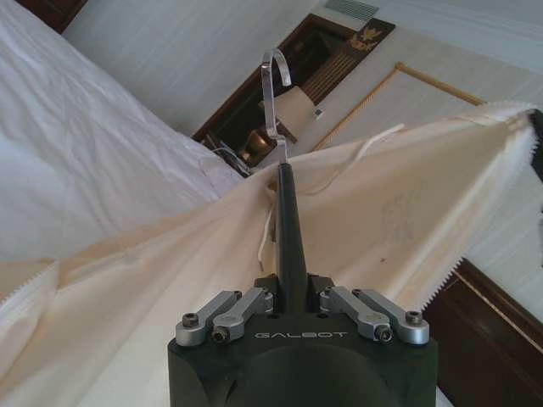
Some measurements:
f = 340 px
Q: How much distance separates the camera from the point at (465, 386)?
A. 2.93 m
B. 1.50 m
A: B
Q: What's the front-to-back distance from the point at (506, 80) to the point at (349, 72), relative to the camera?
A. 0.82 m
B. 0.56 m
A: A
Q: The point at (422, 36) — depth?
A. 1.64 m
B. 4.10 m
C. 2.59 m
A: C
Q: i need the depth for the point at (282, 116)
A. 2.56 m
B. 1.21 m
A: A
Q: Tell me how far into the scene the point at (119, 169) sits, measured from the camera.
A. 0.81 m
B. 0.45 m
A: A
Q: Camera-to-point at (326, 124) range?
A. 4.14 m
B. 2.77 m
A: B
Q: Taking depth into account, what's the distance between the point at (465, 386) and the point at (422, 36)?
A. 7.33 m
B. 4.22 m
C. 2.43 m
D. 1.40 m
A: C
